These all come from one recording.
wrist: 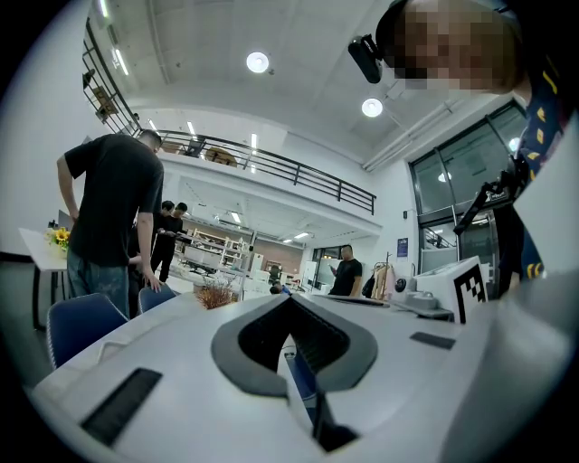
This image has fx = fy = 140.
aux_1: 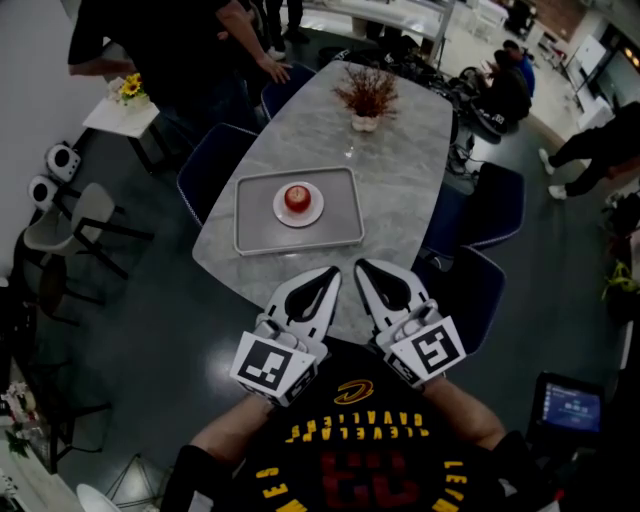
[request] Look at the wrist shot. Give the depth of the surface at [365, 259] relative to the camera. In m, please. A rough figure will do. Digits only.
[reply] 3.7
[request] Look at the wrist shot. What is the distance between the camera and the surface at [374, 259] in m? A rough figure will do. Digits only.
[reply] 3.3
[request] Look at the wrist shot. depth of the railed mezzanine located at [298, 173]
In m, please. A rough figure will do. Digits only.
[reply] 3.3
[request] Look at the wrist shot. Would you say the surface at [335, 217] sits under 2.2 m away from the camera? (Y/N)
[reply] N
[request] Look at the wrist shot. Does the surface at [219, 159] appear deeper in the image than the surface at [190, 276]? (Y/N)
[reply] Y
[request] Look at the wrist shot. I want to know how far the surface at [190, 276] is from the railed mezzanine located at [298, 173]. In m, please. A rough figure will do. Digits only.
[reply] 3.4
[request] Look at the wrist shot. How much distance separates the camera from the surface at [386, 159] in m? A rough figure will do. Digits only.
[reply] 3.3
